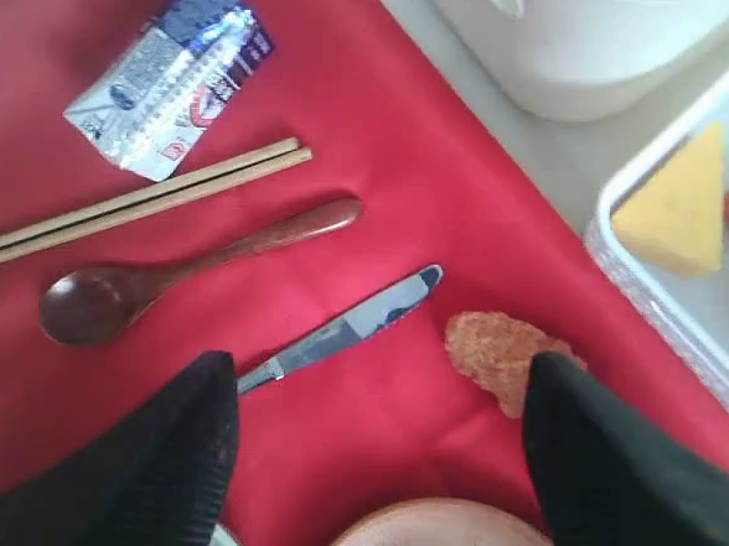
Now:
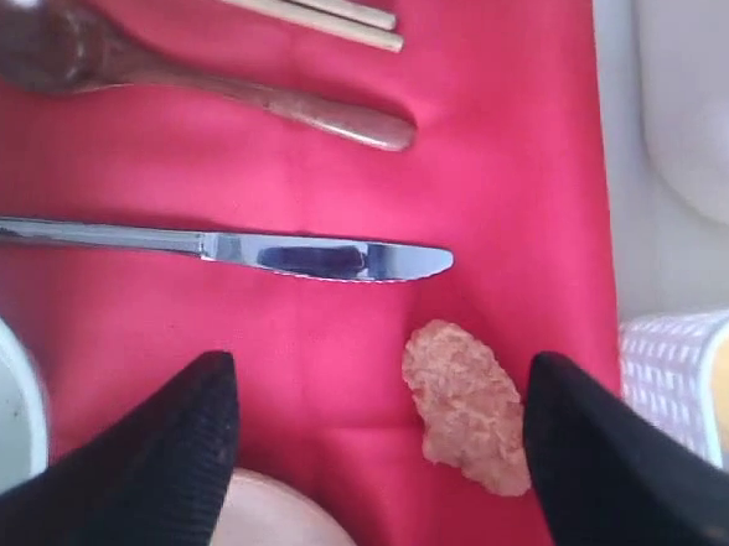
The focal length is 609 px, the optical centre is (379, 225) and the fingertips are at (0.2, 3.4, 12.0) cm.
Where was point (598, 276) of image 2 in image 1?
[539, 212]
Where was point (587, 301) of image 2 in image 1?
[544, 234]
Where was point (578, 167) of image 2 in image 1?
[477, 149]
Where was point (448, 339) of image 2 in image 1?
[467, 325]
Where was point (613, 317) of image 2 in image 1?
[569, 233]
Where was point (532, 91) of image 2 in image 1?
[413, 121]
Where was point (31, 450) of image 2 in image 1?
out of view
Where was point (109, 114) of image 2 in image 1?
[157, 323]
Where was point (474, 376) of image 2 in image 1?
[501, 338]
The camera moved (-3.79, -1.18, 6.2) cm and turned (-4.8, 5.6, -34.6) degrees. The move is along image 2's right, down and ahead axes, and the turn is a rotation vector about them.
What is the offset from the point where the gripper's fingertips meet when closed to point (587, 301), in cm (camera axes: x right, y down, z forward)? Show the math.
In image 1: (544, 234)
Lens distortion: small
With the camera's turn undone = (544, 234) rotated by (4.8, -5.6, 34.6) degrees = (466, 259)
Shift in x = 466 - 587 = -121 px
Pixels from centre = 466 - 379 = 87 px
Depth = (focal length * move right - pixels from centre * move ahead) / shift = (609 * (-3.79) - 87 * 6.2) / (-121) = (-2308.11 - 539.4) / (-121) = -2847.51 / (-121) = 23.5 cm
Right of the camera = (x - centre x) * depth / focal length = (587 - 379) * 23.5 / 609 = 8.0 cm
Down from the camera = (y - centre y) * depth / focal length = (301 - 225) * 23.5 / 609 = 2.9 cm
From the fingertips = (right, down, depth) - fingertips = (8.0, 2.9, 23.5) - (0.2, 3.4, 12.0) = (7.8, -0.5, 11.5) cm
Is that point where the fingertips would close? no
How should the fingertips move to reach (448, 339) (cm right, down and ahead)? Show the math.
In image 1: (467, 325)
Lens distortion: small
With the camera's turn undone = (467, 325) rotated by (4.8, -5.6, 34.6) degrees = (354, 290)
Shift in x = 354 - 448 = -94 px
Pixels from centre = 354 - 379 = -25 px
Depth = (focal length * move right - pixels from centre * move ahead) / shift = (609 * (-3.79) - (-25) * 6.2) / (-94) = (-2308.11 - (-155)) / (-94) = -2153.11 / (-94) = 22.9 cm
Right of the camera = (x - centre x) * depth / focal length = (448 - 379) * 22.9 / 609 = 2.6 cm
Down from the camera = (y - centre y) * depth / focal length = (339 - 225) * 22.9 / 609 = 4.3 cm
From the fingertips = (right, down, depth) - fingertips = (2.6, 4.3, 22.9) - (0.2, 3.4, 12.0) = (2.4, 0.9, 10.9) cm
Is that point where the fingertips would close? no
